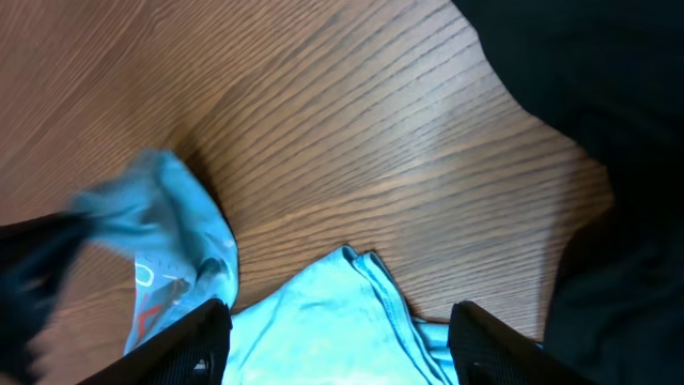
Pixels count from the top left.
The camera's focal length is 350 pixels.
Which one is closer to the lens, the spot at pixel column 373, row 309 or the spot at pixel column 681, row 272, in this image?
=> the spot at pixel column 681, row 272
Quick one: the spot at pixel column 247, row 199 nearer the lens than the spot at pixel column 560, row 28? (yes/no)
=> no
What's the distance from my viewpoint to the spot at pixel column 398, row 363?
=> 29.3 cm
The spot at pixel column 573, row 215 and the spot at pixel column 498, row 15: which is further from the camera?
=> the spot at pixel column 573, row 215
Report the point-to-point distance between the spot at pixel column 247, row 199 and the spot at pixel column 373, row 309.
=> 15.0 cm
In the actual world, the spot at pixel column 498, row 15 is how far from the spot at pixel column 681, row 272?
=> 16.1 cm
Can you measure the spot at pixel column 573, row 215 to the spot at pixel column 560, row 28?
=> 11.5 cm
